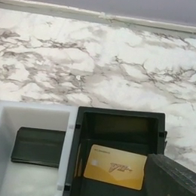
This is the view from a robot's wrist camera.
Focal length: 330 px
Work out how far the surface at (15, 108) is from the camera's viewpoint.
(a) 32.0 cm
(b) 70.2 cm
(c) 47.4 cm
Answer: c
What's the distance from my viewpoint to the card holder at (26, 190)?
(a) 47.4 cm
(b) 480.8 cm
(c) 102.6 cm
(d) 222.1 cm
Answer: a
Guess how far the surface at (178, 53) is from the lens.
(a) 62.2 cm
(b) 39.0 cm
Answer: a
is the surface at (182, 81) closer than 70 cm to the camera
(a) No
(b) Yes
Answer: b
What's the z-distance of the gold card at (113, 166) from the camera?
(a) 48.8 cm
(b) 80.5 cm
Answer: a
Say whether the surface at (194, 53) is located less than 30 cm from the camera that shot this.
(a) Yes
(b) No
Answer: b
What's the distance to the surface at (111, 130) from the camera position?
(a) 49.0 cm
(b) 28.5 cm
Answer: a
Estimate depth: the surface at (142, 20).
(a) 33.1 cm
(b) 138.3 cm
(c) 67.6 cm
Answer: c
